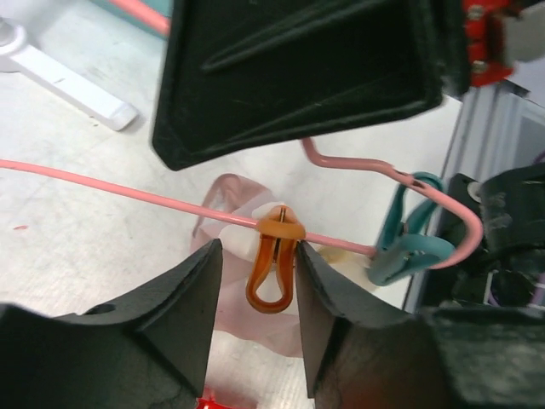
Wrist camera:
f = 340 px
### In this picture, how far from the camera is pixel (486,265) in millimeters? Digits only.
342

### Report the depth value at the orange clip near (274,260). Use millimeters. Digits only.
154

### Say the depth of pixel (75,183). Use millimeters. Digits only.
356

